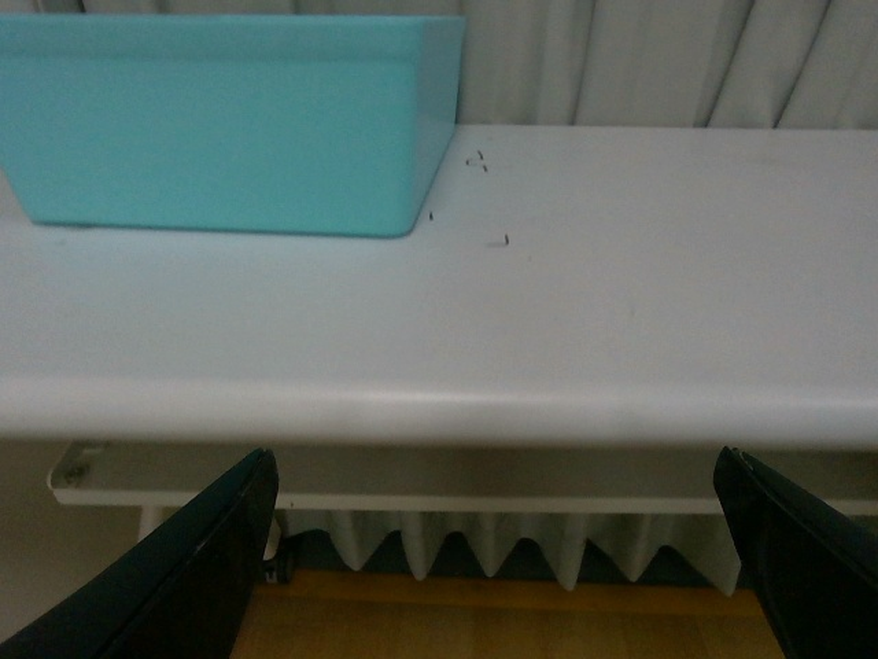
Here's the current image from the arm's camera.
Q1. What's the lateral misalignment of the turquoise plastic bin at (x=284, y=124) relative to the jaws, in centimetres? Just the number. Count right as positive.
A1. -9.4

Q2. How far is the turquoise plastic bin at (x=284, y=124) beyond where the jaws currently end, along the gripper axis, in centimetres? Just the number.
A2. 24.5

